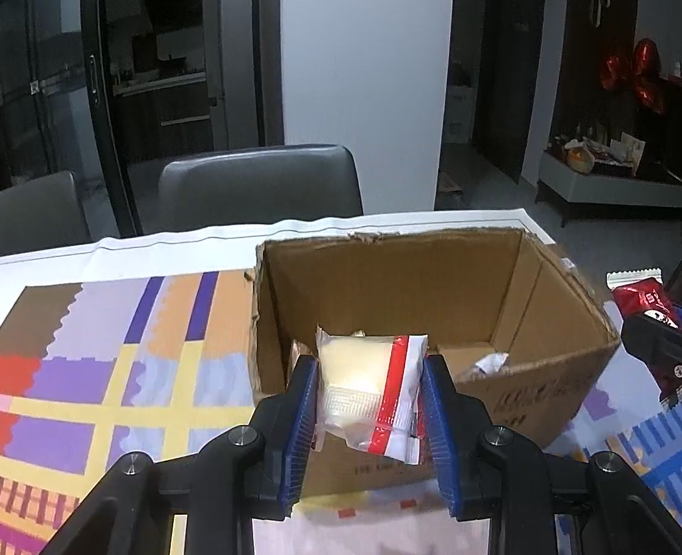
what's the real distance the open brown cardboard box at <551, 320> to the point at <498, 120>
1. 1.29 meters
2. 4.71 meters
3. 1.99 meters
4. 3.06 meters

4

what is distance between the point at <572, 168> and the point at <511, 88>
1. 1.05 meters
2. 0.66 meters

1

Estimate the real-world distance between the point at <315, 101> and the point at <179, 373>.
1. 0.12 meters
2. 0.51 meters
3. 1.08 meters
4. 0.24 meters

3

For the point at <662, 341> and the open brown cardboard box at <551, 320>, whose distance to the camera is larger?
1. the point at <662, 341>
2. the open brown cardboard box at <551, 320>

2

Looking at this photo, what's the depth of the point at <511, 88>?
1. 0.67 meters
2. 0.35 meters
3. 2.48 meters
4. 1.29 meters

3

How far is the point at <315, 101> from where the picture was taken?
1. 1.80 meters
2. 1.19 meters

2

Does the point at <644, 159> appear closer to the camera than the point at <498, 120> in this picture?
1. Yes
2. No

1

